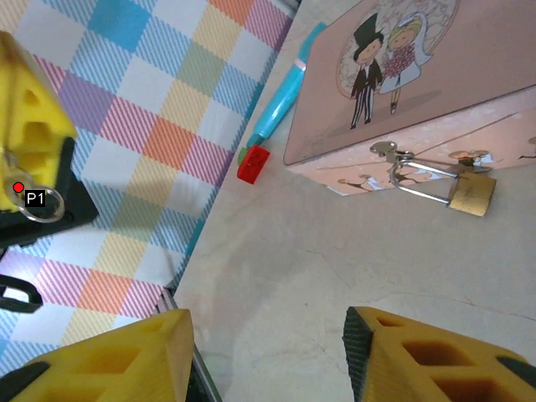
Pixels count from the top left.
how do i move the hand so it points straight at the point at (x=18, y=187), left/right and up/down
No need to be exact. Translate 9 cm left and 2 cm up.
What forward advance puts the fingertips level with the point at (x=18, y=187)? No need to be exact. Roughly 4 cm.
